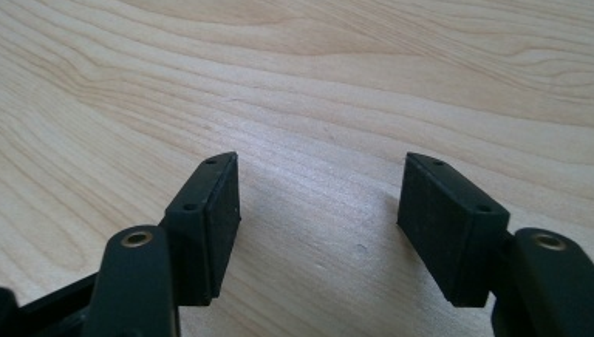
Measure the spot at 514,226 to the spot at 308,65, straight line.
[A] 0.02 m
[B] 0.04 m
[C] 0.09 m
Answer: C
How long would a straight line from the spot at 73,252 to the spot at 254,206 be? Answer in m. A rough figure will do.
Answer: 0.06 m
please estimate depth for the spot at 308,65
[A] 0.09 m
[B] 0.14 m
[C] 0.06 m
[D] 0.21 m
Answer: B
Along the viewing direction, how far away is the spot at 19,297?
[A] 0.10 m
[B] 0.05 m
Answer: A
